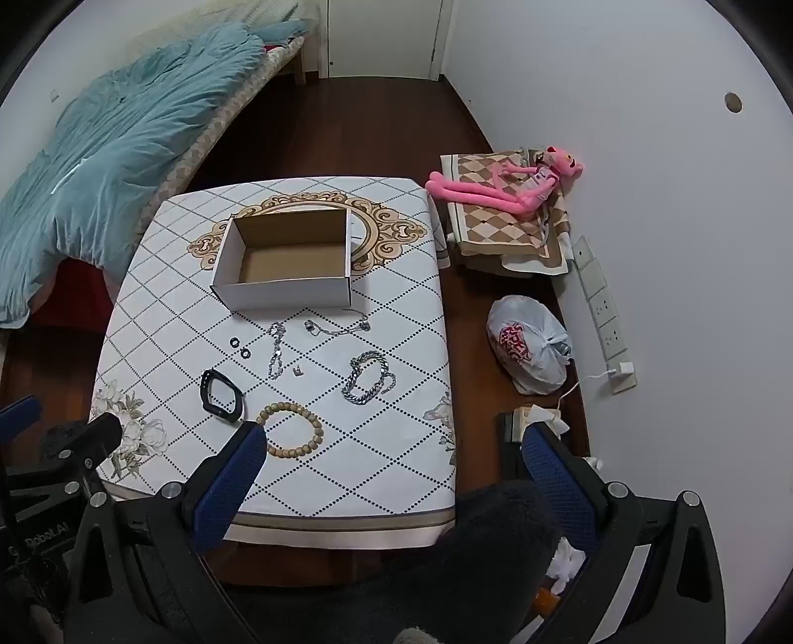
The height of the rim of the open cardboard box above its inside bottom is 7cm.
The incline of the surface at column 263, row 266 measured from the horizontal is 1°.
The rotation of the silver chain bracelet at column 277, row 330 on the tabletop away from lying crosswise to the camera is 88°.
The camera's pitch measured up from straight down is 27°.
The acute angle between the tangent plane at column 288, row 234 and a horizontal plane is 86°.
